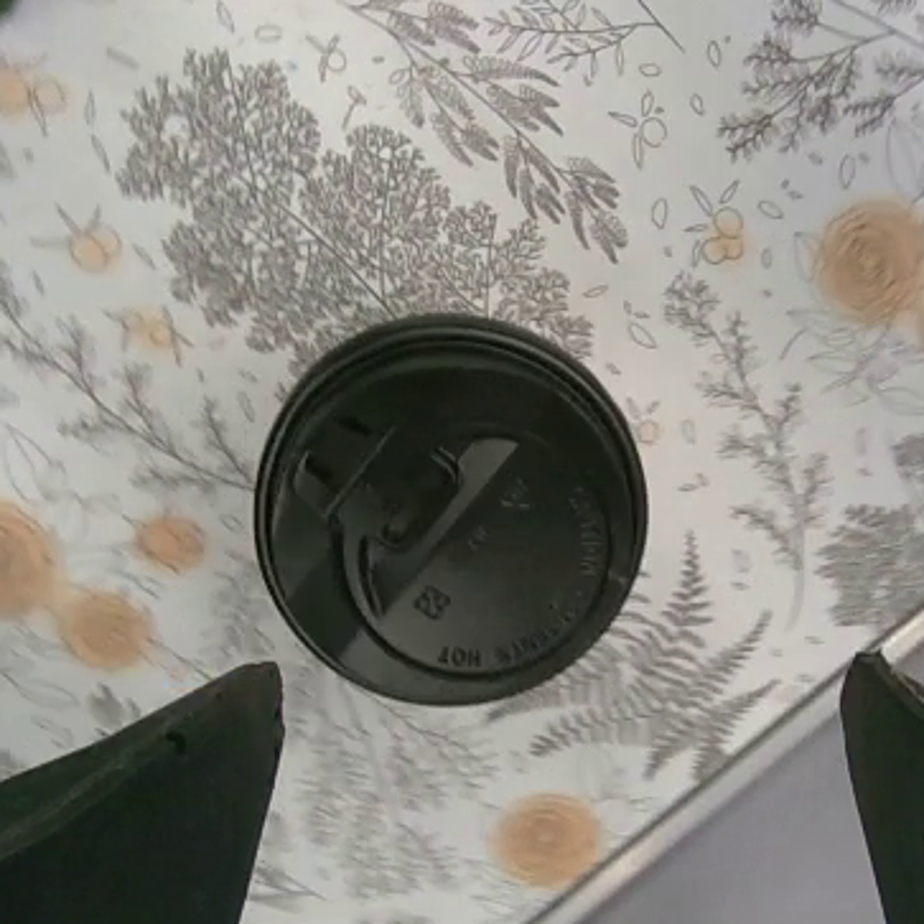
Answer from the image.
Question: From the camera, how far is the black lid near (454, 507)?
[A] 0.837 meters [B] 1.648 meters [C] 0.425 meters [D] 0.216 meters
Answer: D

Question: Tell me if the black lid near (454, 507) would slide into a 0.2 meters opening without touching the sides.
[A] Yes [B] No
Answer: A

